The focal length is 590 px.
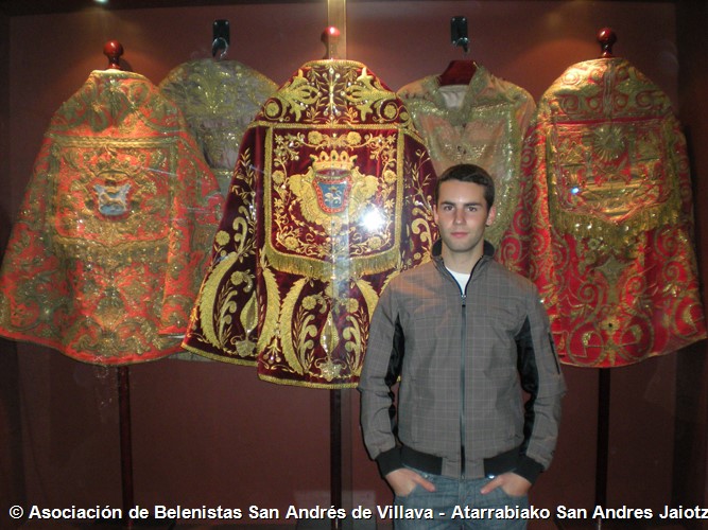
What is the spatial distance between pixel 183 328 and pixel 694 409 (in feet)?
6.99

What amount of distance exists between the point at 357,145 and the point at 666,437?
1878 mm

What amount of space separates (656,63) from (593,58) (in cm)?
28

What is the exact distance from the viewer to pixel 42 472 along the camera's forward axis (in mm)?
2658

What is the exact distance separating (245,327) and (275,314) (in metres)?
0.14

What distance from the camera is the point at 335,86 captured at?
7.18 feet

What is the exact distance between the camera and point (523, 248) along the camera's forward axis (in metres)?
2.34

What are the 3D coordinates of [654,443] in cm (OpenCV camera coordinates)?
(135, 81, 264)

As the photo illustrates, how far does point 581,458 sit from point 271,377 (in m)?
1.58

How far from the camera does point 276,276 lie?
86.0 inches

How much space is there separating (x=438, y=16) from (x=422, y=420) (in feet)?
5.68

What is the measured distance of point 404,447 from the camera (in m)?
1.78

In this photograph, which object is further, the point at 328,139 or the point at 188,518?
the point at 188,518

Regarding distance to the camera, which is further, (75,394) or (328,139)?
(75,394)

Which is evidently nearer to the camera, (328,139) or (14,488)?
(328,139)

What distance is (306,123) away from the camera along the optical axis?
2213 mm

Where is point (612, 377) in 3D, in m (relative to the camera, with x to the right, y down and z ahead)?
(1.20, 0.52, 2.72)

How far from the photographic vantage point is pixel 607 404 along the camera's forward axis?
98.5 inches

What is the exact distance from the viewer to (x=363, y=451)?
2826 millimetres

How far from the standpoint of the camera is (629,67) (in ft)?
7.65

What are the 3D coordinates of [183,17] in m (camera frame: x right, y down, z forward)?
(-0.75, -1.08, 2.56)
